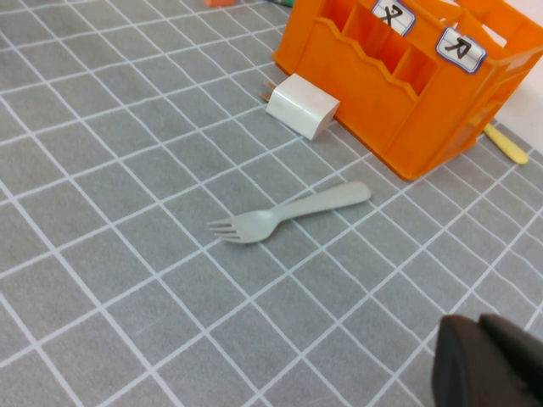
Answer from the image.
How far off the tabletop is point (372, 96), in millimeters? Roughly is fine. Its height is 41 millimeters.
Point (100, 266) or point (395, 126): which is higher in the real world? Point (395, 126) is higher.
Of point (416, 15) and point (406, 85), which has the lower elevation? Point (406, 85) is lower.
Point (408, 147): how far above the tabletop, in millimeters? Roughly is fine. Its height is 27 millimeters.
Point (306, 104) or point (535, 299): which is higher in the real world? Point (306, 104) is higher.
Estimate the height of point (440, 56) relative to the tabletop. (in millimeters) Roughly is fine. Its height is 102 millimeters.
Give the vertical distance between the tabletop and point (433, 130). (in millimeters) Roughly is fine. It's 52 millimeters up.
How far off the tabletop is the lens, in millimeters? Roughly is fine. The camera is at 264 millimeters.
